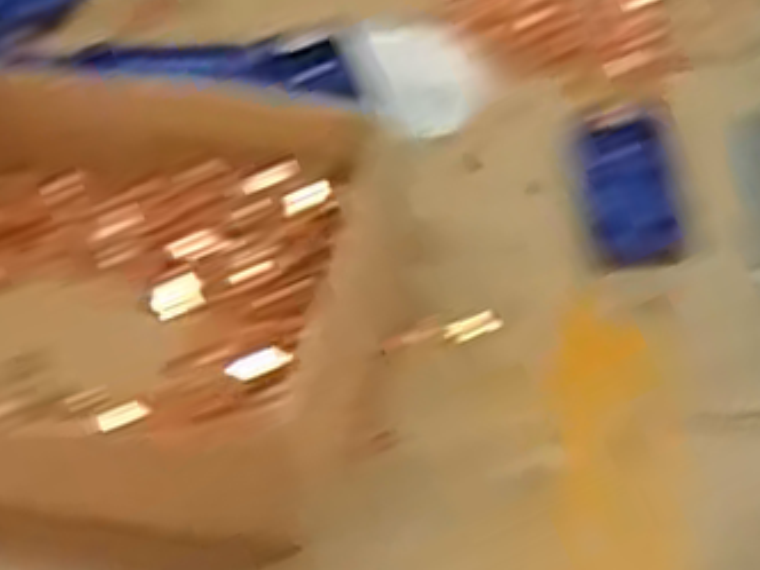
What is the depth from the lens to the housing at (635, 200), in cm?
71.4
